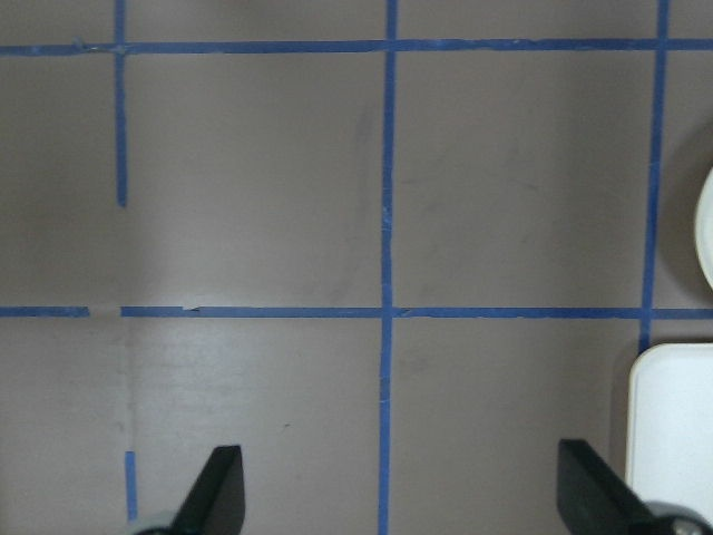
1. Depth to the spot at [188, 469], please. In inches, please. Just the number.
19.8
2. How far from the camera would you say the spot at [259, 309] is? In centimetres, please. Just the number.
48.2
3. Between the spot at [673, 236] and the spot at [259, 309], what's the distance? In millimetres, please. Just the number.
382
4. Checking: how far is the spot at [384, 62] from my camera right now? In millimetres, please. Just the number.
456
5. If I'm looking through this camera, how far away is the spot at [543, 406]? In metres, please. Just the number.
0.485
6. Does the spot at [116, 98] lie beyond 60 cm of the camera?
No.
